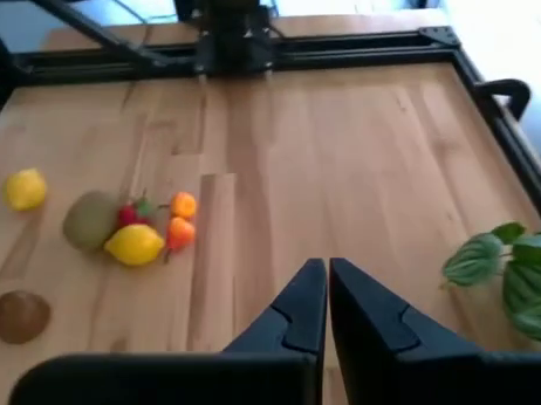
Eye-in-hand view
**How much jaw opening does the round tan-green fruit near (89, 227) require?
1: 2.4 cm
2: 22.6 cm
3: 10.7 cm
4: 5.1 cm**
4: 5.1 cm

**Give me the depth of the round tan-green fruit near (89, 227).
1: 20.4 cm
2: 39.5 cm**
2: 39.5 cm

